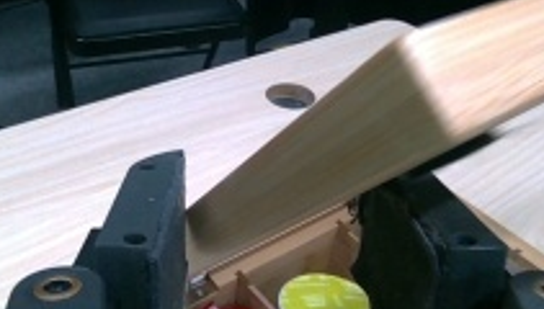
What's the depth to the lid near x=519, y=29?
63 mm.
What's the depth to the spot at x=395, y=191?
87 mm.
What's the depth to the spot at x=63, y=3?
1186 mm.
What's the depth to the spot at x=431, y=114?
58 mm.
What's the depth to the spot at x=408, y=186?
88 mm.
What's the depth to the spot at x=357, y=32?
710 mm.
